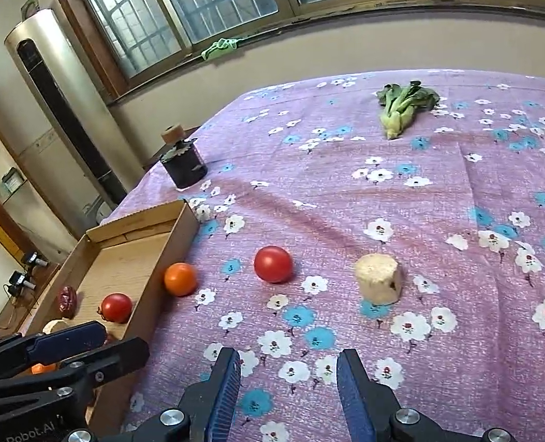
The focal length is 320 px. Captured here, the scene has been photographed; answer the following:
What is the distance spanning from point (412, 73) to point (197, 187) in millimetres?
473

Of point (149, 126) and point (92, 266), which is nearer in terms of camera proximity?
point (92, 266)

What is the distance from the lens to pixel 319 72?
1.29 meters

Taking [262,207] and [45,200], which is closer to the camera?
[262,207]

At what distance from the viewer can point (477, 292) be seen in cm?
18.3

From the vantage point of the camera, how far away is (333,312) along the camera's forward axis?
0.22m

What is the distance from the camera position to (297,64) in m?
1.31

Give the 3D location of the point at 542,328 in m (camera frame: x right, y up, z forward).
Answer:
(0.177, -0.061, 0.144)

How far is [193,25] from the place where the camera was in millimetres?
1571

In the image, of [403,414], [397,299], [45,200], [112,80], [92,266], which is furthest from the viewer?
[112,80]

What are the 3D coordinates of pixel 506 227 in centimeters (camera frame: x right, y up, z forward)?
(19.5, 0.3, 21.5)

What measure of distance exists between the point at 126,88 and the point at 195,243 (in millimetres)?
2070

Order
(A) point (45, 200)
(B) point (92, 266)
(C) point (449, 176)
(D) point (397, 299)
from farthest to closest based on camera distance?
1. (A) point (45, 200)
2. (B) point (92, 266)
3. (C) point (449, 176)
4. (D) point (397, 299)

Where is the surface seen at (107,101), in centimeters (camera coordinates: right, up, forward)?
(-111.6, 86.2, 187.8)

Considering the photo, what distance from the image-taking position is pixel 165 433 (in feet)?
0.21

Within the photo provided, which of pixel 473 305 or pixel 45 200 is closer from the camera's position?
pixel 473 305

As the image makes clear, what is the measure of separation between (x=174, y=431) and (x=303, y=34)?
143.7 cm

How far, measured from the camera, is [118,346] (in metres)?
0.14

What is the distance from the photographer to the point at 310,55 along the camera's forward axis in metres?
1.26

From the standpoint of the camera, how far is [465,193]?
25.3cm

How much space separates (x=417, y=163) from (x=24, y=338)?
388 millimetres

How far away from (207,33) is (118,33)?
0.77 meters

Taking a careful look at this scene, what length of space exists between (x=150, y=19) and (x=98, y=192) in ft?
4.00
